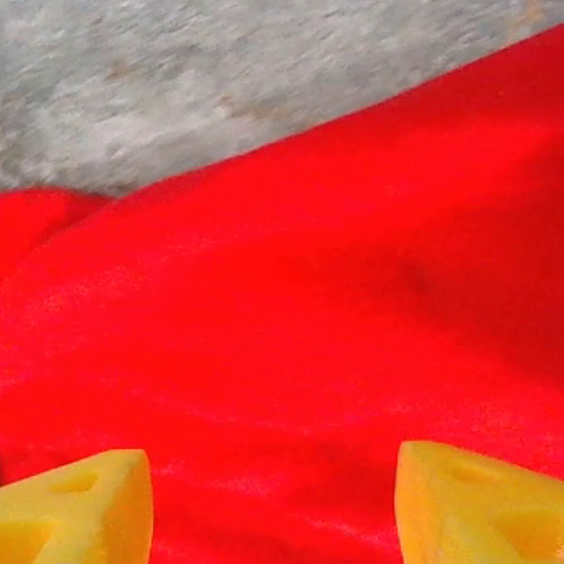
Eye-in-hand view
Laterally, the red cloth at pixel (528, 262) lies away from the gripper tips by 5.0 cm to the right.
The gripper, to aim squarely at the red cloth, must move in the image up.
